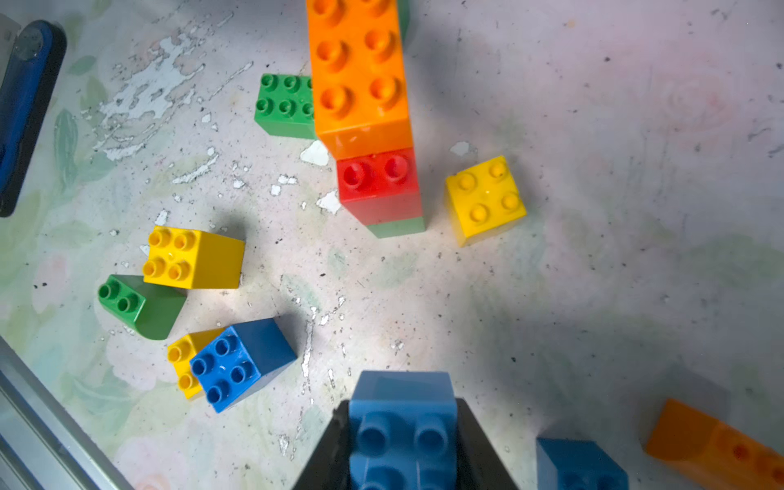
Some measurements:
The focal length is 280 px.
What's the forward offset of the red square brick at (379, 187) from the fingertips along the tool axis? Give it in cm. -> About 4.3 centimeters
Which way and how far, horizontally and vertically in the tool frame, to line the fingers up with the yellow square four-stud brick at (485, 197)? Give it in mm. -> Right: 44 millimeters, up: 49 millimeters
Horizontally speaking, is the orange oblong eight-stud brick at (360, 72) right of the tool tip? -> No
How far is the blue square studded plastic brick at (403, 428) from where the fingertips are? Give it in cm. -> About 1.7 centimeters
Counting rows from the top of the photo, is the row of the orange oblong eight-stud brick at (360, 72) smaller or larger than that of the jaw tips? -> Smaller
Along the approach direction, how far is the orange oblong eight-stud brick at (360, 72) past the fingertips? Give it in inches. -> About 1.7 inches
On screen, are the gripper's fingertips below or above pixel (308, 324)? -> Below
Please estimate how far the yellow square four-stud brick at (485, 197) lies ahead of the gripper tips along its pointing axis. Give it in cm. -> About 7.5 centimeters
